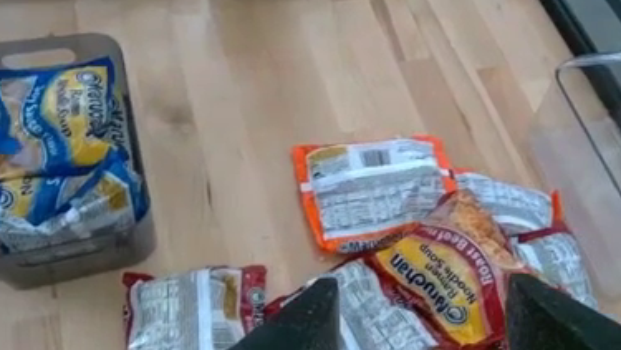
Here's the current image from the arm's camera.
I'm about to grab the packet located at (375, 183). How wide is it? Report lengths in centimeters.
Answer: Approximately 10.2 centimeters
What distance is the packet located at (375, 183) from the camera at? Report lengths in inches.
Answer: Approximately 20.0 inches
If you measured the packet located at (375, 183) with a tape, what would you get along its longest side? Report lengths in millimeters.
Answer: Approximately 143 millimeters
